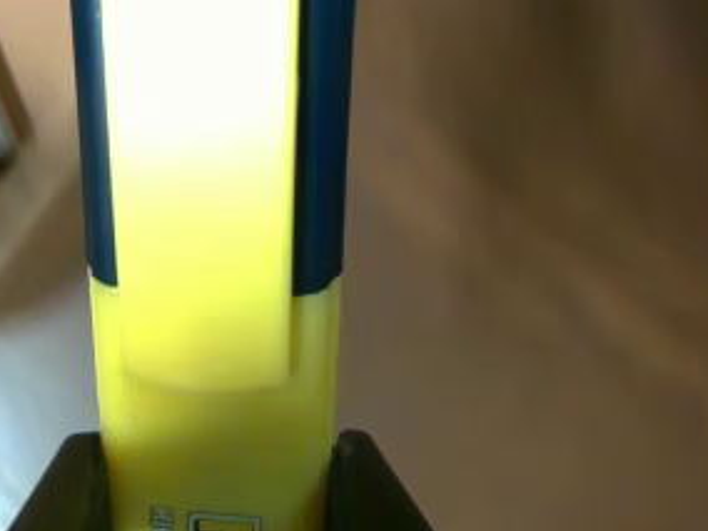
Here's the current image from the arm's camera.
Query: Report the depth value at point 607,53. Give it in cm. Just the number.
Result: 29.8
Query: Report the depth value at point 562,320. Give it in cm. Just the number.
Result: 29.8
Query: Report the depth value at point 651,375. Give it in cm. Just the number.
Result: 30.2
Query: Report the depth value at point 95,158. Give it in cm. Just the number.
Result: 6.7
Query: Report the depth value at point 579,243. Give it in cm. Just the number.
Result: 29.8
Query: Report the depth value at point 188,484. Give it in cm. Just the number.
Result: 7.7
